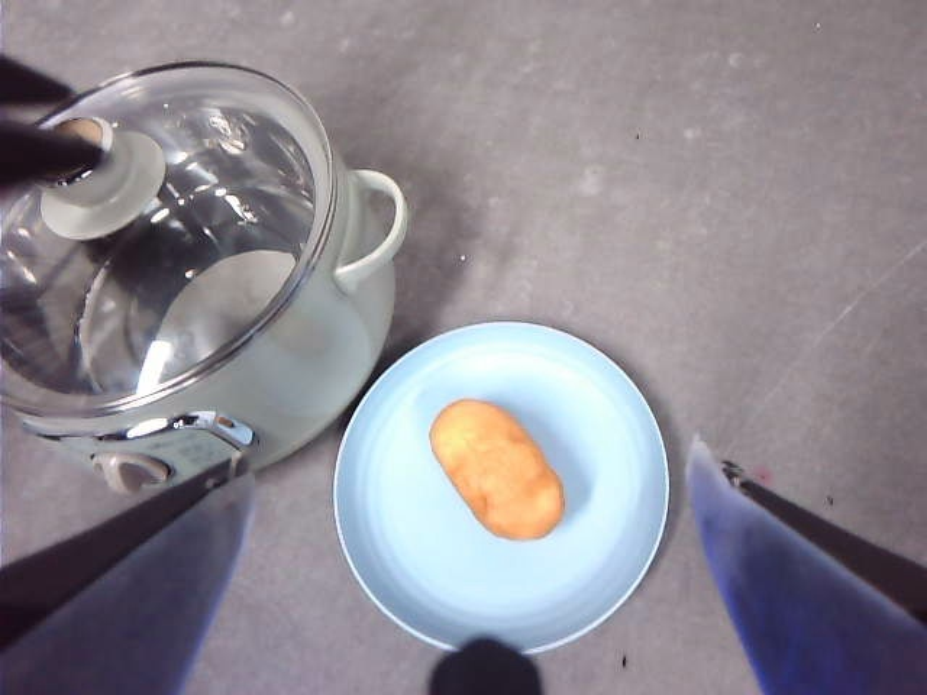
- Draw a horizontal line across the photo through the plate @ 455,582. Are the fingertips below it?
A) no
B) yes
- A)
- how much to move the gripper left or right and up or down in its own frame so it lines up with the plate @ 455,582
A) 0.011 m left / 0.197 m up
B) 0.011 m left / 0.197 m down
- B)
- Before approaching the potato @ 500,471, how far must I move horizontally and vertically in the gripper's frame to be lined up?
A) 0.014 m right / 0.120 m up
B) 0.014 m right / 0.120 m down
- B)
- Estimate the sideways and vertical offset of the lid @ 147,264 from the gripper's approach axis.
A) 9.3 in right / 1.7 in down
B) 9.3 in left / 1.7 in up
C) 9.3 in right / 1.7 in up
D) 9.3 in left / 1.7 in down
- D)
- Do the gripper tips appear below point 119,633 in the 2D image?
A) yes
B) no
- B)
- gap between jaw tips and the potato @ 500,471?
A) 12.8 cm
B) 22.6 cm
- B)
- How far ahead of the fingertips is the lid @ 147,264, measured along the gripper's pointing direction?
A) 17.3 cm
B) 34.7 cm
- B)
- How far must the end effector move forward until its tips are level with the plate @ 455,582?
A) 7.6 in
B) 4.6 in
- A)
